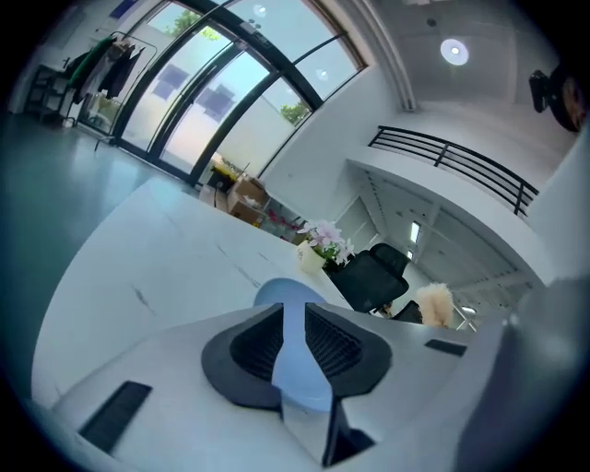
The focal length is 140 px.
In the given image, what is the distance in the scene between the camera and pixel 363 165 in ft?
8.337

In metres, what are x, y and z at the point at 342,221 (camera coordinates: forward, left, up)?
(3.934, -1.378, 0.390)

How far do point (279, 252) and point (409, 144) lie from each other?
341.2 cm

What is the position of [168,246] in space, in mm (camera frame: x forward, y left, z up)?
(178, 204, -19)

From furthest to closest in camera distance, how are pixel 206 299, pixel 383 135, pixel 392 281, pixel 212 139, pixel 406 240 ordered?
pixel 406 240 → pixel 383 135 → pixel 212 139 → pixel 392 281 → pixel 206 299

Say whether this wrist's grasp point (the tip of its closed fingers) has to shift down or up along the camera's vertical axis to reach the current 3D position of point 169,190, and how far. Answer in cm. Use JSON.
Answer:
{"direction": "up", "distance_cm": 16.9}

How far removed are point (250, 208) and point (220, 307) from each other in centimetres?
168.7

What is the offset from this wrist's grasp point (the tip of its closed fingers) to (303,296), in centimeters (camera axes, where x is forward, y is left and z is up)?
(20.6, -1.2, -9.4)

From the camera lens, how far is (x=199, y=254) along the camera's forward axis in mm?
218

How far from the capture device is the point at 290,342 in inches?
7.83

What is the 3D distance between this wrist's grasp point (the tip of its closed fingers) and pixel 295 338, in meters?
0.166

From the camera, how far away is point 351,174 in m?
3.072

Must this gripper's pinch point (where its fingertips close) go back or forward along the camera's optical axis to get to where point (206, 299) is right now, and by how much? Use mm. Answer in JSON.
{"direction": "forward", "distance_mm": 55}

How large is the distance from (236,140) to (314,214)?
2.220 m

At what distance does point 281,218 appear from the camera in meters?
2.367

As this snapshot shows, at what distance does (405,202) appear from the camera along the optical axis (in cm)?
280.1

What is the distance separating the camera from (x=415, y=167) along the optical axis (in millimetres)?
1731

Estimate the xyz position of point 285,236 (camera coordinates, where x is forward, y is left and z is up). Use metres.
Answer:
(2.479, 0.178, -0.026)

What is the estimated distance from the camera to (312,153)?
238.6 centimetres

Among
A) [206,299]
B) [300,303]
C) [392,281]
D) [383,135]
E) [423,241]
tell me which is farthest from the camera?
[423,241]

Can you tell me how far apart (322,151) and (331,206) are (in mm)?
1337

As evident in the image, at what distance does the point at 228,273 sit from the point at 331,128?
3012 millimetres

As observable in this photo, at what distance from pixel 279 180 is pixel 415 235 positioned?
11.622 feet

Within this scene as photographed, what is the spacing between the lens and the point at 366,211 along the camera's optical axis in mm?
4248

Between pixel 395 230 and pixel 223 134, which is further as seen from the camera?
pixel 395 230

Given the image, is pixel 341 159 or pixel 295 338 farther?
pixel 341 159
